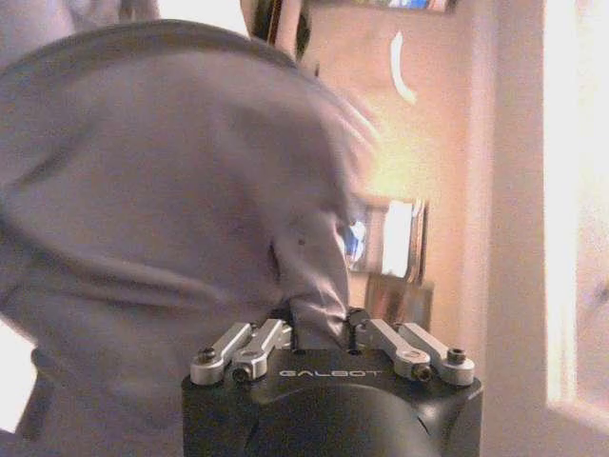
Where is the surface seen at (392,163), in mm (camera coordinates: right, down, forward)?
(818, -603, 3300)

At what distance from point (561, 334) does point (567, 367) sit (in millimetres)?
184

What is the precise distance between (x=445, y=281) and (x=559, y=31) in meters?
1.915

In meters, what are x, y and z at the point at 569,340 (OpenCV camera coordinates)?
(1.542, 0.625, 2.111)

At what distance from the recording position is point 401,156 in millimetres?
3303

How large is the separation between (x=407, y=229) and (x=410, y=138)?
0.847 metres

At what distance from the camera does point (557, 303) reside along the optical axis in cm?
215.1

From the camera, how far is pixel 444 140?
3267mm

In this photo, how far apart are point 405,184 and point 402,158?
9.28 inches

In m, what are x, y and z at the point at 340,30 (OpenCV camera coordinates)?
(0.392, -1.967, 3.630)

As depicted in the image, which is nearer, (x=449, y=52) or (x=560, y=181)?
(x=560, y=181)

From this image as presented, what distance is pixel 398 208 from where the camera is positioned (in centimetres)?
316.1

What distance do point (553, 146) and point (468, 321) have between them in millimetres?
1437

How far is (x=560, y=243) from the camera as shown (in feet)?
7.188

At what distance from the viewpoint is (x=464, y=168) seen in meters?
3.173

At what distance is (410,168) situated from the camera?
129.32 inches

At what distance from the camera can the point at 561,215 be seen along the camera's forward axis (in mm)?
2216

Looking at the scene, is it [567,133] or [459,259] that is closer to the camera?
[567,133]

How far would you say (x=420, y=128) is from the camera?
334.1 cm

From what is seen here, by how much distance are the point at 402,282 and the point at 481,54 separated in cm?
218.5
